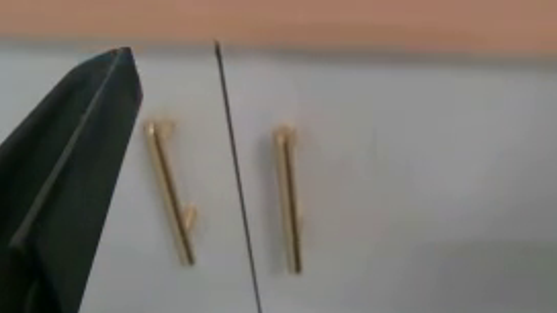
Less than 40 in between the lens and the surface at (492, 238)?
Yes.
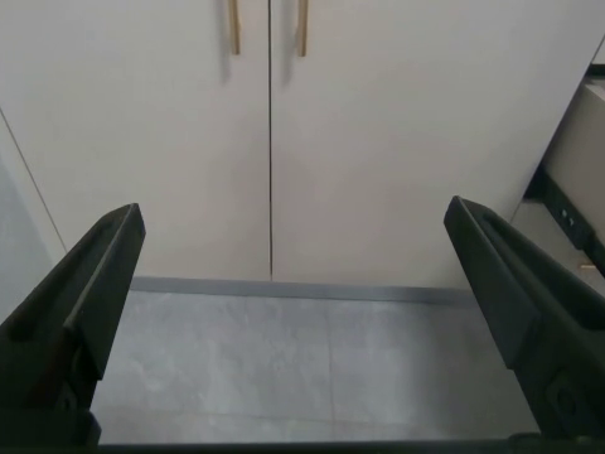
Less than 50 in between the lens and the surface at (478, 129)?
Yes.
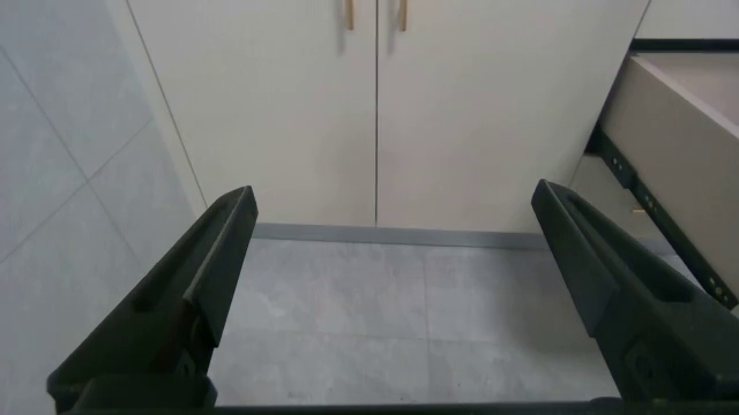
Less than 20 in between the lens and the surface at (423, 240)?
No.
